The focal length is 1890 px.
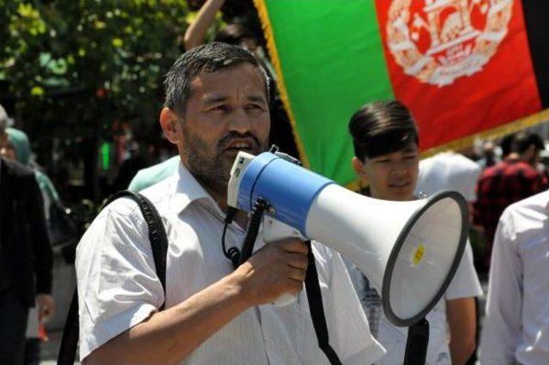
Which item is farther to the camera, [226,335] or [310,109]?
[310,109]

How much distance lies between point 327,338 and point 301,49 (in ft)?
12.2

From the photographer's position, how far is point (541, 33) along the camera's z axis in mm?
7582

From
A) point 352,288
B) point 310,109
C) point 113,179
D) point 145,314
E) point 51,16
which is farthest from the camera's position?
point 113,179

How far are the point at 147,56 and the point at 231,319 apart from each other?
12.4 meters

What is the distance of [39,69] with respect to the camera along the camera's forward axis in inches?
623

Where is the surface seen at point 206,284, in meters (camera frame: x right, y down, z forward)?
(-0.14, 0.21, 3.90)

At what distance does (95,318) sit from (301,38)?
13.3 ft

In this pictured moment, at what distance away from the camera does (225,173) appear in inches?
162

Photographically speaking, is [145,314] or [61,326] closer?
[145,314]

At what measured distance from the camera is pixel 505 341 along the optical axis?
6.23 meters

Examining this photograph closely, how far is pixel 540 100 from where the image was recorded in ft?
24.8

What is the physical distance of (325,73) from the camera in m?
7.50

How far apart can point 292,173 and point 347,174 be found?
11.8ft

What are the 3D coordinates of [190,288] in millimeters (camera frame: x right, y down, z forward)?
(-174, 219, 3881)

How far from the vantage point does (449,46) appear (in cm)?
737

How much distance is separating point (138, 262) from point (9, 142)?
279 inches

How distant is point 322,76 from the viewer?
24.6 feet

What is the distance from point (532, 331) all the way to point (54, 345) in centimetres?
866

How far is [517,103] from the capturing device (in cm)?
757

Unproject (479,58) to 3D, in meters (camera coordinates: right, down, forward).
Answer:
(0.81, -0.49, 7.44)

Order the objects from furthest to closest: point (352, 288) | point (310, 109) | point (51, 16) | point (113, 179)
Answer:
1. point (113, 179)
2. point (51, 16)
3. point (310, 109)
4. point (352, 288)
